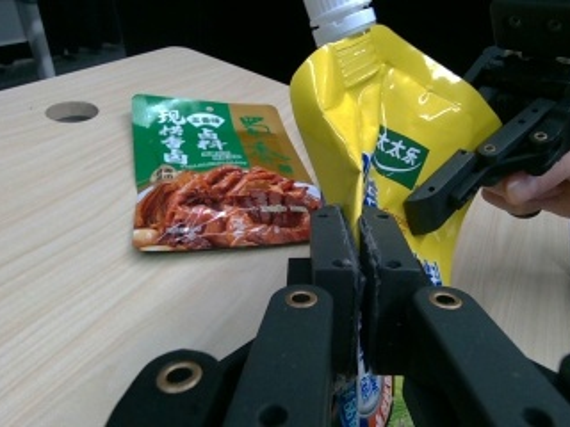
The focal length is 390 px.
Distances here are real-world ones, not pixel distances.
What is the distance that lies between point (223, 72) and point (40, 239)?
36.0 cm

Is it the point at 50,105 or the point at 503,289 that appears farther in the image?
the point at 50,105

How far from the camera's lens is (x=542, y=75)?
0.575 feet

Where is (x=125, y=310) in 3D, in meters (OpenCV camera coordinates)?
(-0.100, 0.061, 0.250)

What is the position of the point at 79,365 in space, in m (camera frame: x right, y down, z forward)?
(-0.113, 0.084, 0.221)

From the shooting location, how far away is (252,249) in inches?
11.91

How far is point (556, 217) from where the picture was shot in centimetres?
39.1

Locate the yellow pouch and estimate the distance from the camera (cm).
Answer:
(401, 114), 16.0 cm

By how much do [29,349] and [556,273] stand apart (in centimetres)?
39.8

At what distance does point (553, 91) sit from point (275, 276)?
8.00 inches

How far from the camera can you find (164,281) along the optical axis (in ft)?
0.89

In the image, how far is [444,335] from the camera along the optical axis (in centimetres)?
6.0

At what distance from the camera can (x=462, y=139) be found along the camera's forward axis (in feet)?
0.56

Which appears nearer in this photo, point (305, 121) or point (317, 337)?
point (317, 337)

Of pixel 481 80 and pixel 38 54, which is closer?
pixel 481 80

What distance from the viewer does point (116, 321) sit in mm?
244

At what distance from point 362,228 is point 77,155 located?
34.7cm

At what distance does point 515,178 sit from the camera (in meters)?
0.19
